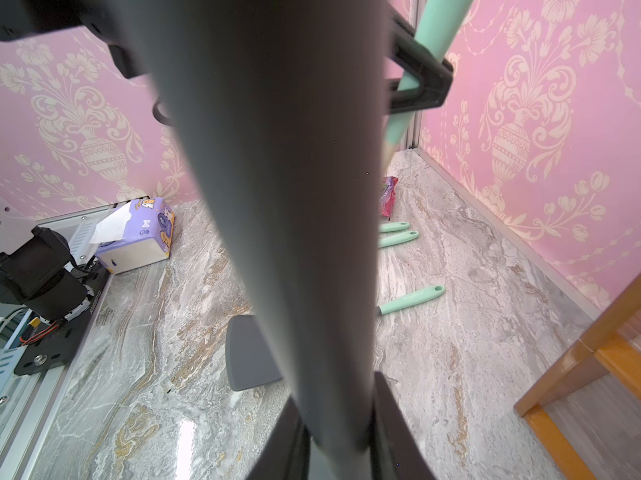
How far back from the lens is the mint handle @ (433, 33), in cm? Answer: 12.2
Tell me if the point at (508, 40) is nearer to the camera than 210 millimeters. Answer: No.
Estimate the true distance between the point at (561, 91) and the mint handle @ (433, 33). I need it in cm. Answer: 37.3
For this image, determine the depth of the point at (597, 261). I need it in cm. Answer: 35.4
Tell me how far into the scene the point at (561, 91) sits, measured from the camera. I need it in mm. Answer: 347
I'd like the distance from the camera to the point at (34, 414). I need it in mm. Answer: 373
